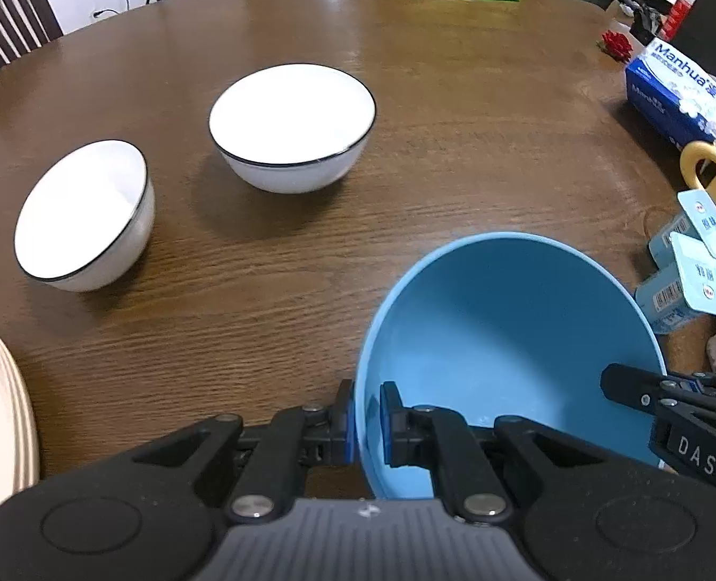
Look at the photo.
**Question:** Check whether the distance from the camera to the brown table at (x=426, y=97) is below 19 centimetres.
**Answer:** No.

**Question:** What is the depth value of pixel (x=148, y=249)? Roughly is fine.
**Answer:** Depth: 26 centimetres.

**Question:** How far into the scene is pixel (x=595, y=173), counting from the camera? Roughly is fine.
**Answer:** Approximately 32 centimetres.

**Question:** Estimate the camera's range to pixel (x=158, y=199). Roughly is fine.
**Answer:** Somewhere near 28 centimetres.

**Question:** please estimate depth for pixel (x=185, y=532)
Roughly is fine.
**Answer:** Maybe 5 centimetres.

